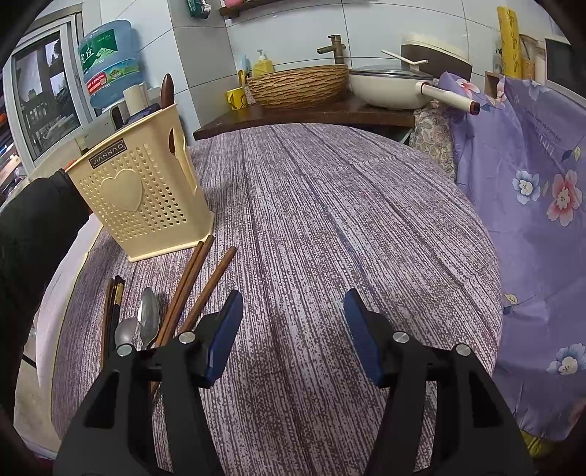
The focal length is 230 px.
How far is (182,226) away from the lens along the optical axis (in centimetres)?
22.8

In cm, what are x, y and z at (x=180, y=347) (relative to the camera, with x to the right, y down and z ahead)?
(-4.2, 4.1, 6.9)

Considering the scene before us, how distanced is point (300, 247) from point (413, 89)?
575 millimetres

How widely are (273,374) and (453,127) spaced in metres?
0.68

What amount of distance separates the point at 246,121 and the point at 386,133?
459mm

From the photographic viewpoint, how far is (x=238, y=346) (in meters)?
0.15

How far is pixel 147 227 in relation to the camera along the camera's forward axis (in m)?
0.22

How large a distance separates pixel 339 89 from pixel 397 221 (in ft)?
2.12

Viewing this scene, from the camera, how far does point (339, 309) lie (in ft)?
0.54

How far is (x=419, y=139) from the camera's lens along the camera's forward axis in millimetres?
553

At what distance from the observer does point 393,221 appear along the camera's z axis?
0.738 ft

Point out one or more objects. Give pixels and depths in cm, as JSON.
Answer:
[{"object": "yellow holder", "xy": [147, 198], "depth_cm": 19.3}, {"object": "dark wooden handle", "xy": [167, 90], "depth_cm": 17.3}]

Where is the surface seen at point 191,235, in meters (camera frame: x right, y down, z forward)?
(-0.117, -0.001, 0.239)

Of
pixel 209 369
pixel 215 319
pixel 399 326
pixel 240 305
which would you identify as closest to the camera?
pixel 209 369

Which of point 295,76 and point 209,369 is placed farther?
point 295,76

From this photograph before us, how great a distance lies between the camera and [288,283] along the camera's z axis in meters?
0.19

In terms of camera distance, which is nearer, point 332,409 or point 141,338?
point 332,409

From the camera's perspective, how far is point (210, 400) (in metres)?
0.12
